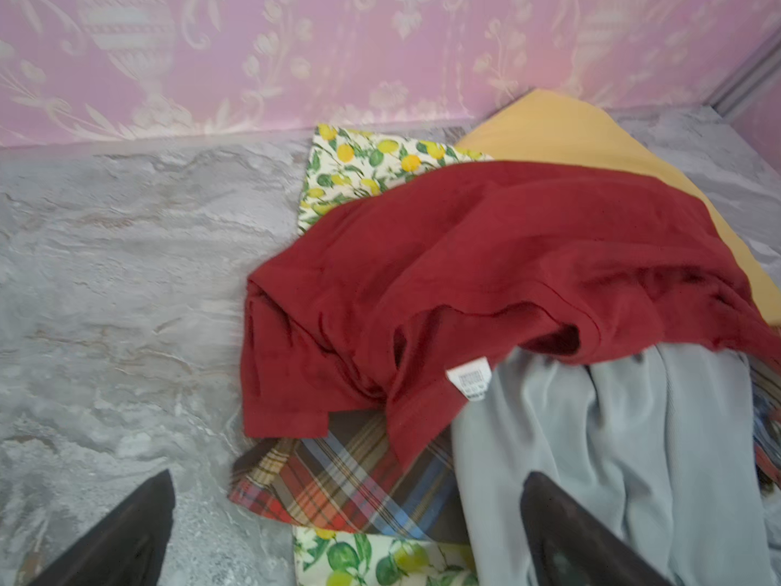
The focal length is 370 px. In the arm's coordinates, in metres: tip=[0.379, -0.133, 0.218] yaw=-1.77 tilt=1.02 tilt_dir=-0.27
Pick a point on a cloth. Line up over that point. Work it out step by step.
Cloth: pixel (632, 429)
Going straight down, the gripper lands at: (311, 513)
Gap right in the image ≈ 0.213 m
Gap up in the image ≈ 0.044 m
Image right, in the arm's axes = (cos(yaw), sin(yaw)) = (cos(-1.77), sin(-1.77)) = (-0.198, -0.980)
Image up, in the arm's axes = (-sin(yaw), cos(yaw)) = (0.980, -0.198)
Move = gap right × image right + gap up × image up = 0.213 × (-0.198, -0.980) + 0.044 × (0.980, -0.198) = (0.001, -0.217) m
Target = tip + move = (0.379, -0.133) + (0.001, -0.217) = (0.380, -0.350) m
Distance to move = √(0.001² + (-0.217)²) = 0.217 m
Lined up before moving (within 0.02 m)? 0.217 ≥ 0.02, so no
